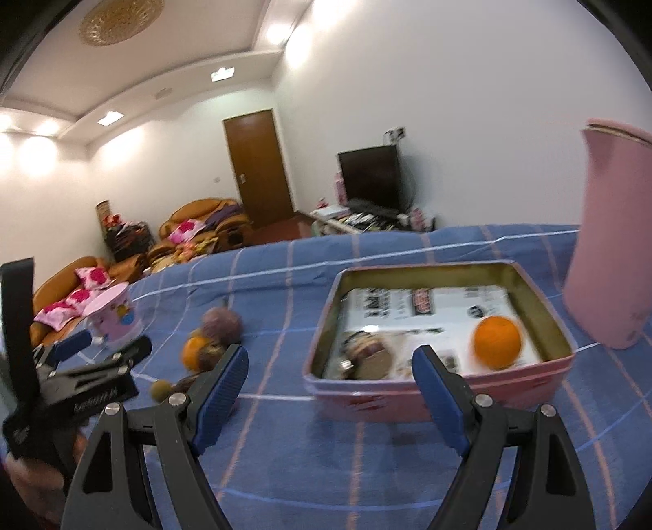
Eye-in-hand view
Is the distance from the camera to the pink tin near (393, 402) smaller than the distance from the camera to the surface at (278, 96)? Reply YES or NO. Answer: YES.
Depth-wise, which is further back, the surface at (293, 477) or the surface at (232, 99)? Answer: The surface at (232, 99).
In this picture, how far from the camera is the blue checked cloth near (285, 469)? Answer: 0.4 feet.
